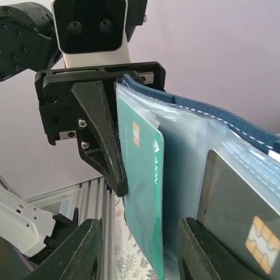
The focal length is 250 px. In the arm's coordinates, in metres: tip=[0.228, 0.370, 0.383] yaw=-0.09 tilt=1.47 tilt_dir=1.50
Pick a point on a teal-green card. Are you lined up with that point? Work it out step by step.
Teal-green card: at (143, 169)
Where the gripper would land if lowered straight down: (160, 271)
Error right in the picture ≈ 0.004 m
Error up in the picture ≈ 0.023 m
Picture right, in the arm's axes = (cos(yaw), sin(yaw)) = (cos(-0.09), sin(-0.09)) = (0.996, -0.090)
Picture up, in the arm's axes = (-sin(yaw), cos(yaw)) = (0.090, 0.996)
Move = error right * picture right + error up * picture up = 0.004 * (0.996, -0.090) + 0.023 * (0.090, 0.996) = (0.006, 0.023) m
Goal = tip + move = (0.228, 0.370) + (0.006, 0.023) = (0.234, 0.393) m
Distance to move = sqrt(0.006^2 + 0.023^2) = 0.024 m
Lined up (within 0.02 m)? 0.024 >= 0.02, so no
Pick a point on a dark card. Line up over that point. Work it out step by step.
Dark card: at (239, 227)
Where the gripper would land if lowered straight down: (160, 271)
Error right in the picture ≈ 0.032 m
Error up in the picture ≈ -0.019 m (measured parallel to the ground, though from here the point appears above the landing spot)
Picture right, in the arm's axes = (cos(yaw), sin(yaw)) = (cos(-0.09), sin(-0.09)) = (0.996, -0.090)
Picture up, in the arm's axes = (-sin(yaw), cos(yaw)) = (0.090, 0.996)
Move = error right * picture right + error up * picture up = 0.032 * (0.996, -0.090) + (-0.019) * (0.090, 0.996) = (0.030, -0.022) m
Goal = tip + move = (0.228, 0.370) + (0.030, -0.022) = (0.258, 0.348) m
Distance to move = sqrt(0.030^2 + (-0.022)^2) = 0.037 m
Already lined up (within 0.02 m)? 0.037 >= 0.02, so no
